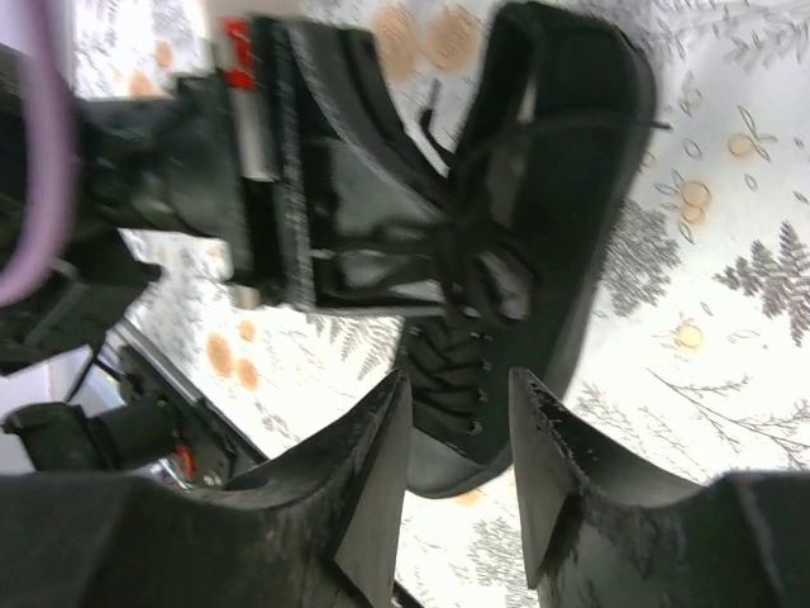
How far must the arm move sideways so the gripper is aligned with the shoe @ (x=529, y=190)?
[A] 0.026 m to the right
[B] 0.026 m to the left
[A]
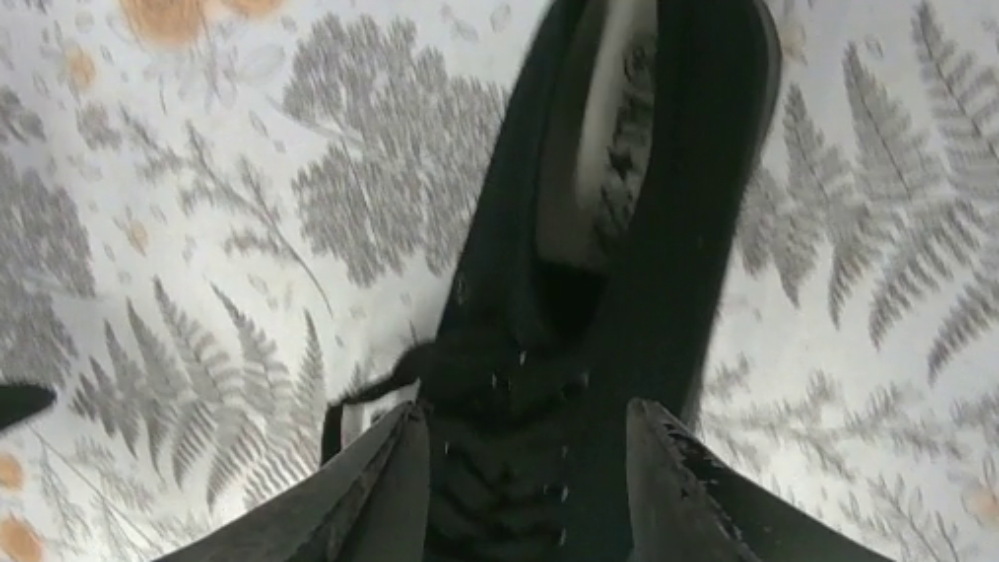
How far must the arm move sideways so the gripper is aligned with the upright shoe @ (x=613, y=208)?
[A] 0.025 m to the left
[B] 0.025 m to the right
[B]
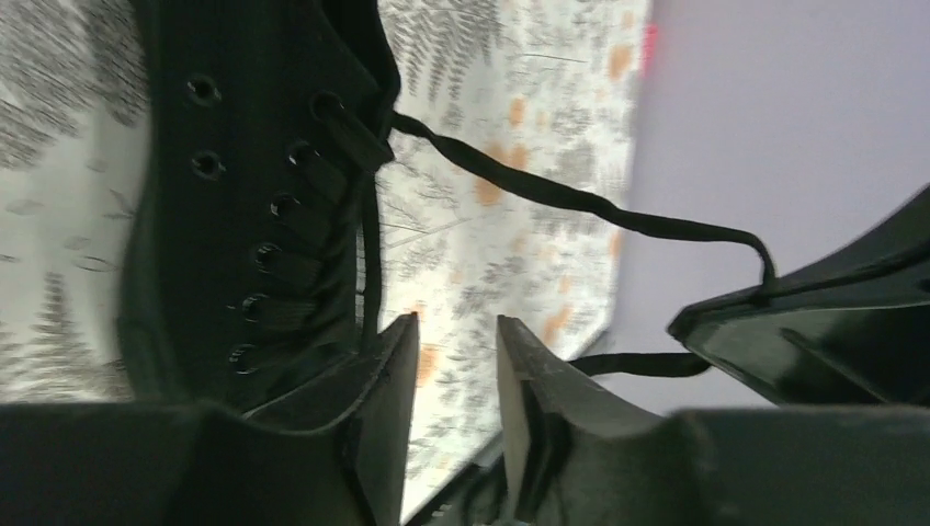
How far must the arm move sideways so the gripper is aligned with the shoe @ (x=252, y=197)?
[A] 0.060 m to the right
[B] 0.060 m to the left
[B]
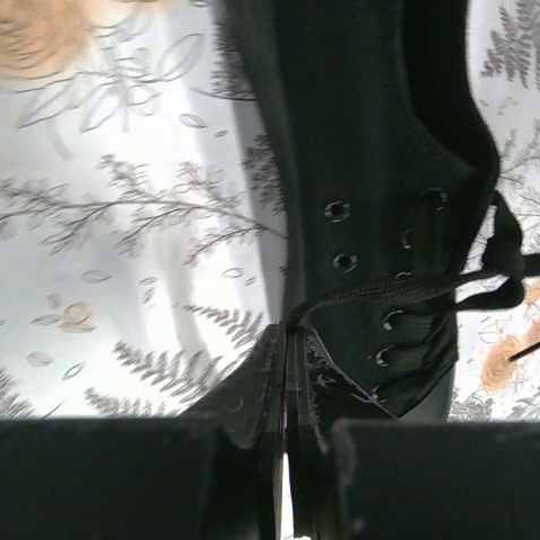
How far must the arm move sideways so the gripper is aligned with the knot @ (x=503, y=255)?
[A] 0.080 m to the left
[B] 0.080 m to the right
[B]
